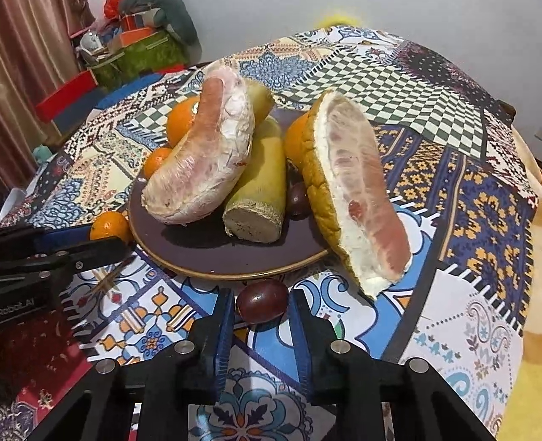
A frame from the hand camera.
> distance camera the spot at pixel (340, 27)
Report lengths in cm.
Roughly 42.3 centimetres
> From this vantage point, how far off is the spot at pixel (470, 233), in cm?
Roughly 14.2 centimetres
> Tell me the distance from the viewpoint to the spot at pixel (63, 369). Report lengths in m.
Roughly 0.102 metres
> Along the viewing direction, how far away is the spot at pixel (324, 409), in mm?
Roughly 91 millimetres
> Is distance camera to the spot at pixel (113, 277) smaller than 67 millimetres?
No
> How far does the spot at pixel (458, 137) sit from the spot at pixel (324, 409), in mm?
Roughly 292 millimetres
